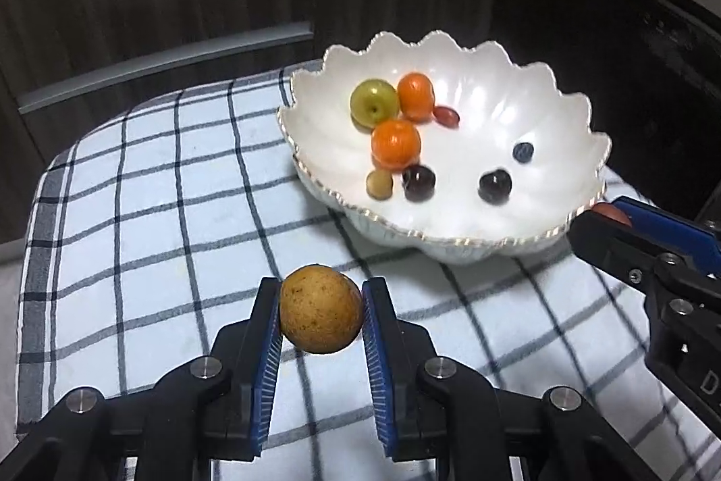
To move the view from the round yellow-brown fruit at (321, 311) over to the blueberry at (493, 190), should the frame pan left or right? Return JSON. -> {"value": "right"}
After a pan to centre the blueberry that stops halfway, on which side of centre does the blueberry remain, left or right? Return JSON. -> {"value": "right"}
Which side should I shove the white scalloped bowl at (508, 104) from, left or right, so it slides out of the frame across the closer side edge? Return JSON. -> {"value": "left"}
If the white scalloped bowl at (508, 104) were pushed sideways toward the image's middle, would it go right or left? Return JSON. -> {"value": "left"}
Sweeping upward from the bottom border of the picture, would the green fruit at (373, 101) be reached before the blueberry? Return JSON. -> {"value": "no"}
